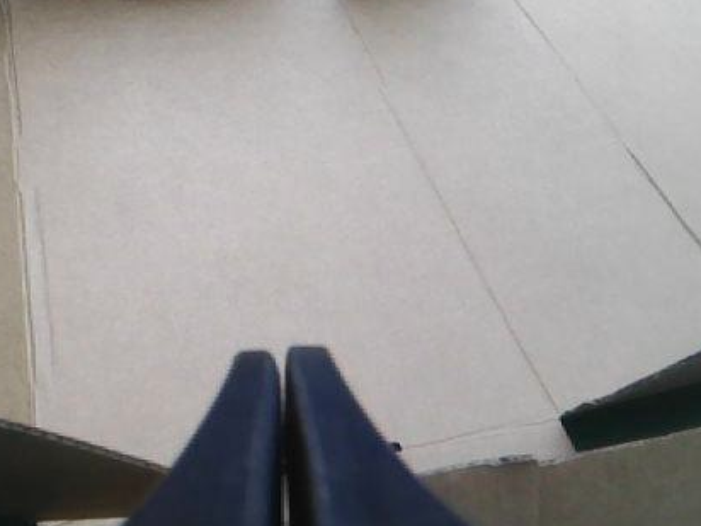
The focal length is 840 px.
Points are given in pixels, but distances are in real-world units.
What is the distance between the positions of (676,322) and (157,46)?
27.3 cm

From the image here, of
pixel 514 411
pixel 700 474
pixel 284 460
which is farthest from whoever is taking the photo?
pixel 514 411

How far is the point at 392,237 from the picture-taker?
0.364m

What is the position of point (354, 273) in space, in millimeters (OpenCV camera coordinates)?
(2, 4, 348)

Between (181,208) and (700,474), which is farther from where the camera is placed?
(181,208)

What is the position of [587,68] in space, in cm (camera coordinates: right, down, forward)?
(12.8, -10.5, 46.3)

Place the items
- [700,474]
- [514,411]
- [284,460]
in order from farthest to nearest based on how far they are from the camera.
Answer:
1. [514,411]
2. [700,474]
3. [284,460]

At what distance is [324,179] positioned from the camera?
0.379 meters

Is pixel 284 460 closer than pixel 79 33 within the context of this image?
Yes

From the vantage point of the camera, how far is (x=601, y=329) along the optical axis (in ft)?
1.153

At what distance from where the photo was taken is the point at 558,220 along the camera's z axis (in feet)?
1.269

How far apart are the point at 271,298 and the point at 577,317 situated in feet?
0.406

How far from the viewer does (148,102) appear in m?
0.392

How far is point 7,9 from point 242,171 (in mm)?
167

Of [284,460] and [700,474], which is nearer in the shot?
[284,460]

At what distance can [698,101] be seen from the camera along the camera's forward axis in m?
0.457

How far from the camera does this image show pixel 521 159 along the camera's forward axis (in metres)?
0.409

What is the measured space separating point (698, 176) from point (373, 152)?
0.511 feet

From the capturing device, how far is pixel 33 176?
0.351 metres

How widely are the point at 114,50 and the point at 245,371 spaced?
34.5 centimetres

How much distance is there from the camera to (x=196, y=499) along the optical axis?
8.0 centimetres

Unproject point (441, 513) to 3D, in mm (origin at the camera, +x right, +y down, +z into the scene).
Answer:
(8, 22, 80)

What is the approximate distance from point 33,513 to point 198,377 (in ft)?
0.253
